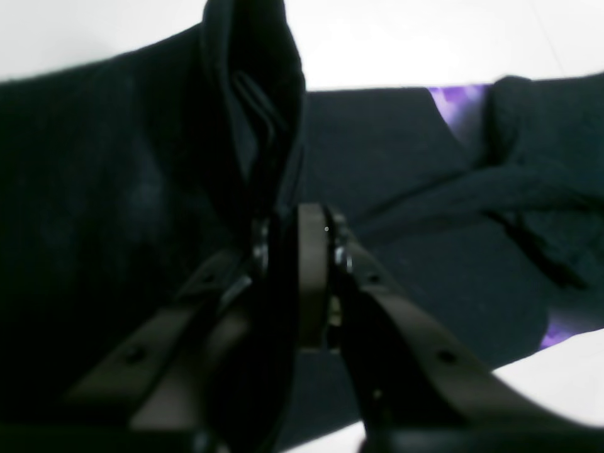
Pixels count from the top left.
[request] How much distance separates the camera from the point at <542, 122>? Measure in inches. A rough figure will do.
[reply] 10
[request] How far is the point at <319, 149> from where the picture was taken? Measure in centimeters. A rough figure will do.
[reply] 18
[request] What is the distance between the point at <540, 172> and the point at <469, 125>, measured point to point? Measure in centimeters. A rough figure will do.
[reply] 6
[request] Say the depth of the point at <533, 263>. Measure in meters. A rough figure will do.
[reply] 0.24
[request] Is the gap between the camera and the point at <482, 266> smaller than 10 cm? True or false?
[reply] False
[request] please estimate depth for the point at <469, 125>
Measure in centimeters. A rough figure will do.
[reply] 24
